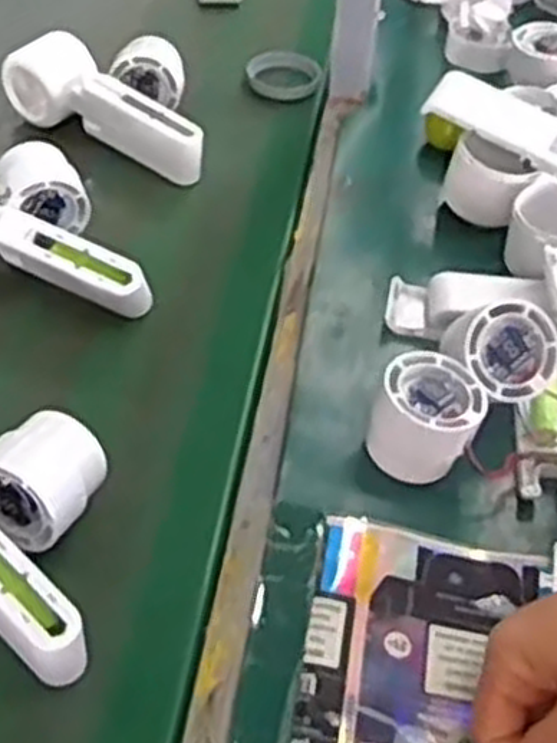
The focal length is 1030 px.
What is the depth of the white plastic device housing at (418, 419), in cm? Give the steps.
Edge pixels: (452, 359), (392, 480)
Physical size ≈ 7.0 cm
Apparent size = √((452 − 392)² + (480 − 359)²) = 135 px
Depth = focal length × physical size / apparent size = 1030 × 7.0 / 135 = 53.4 cm
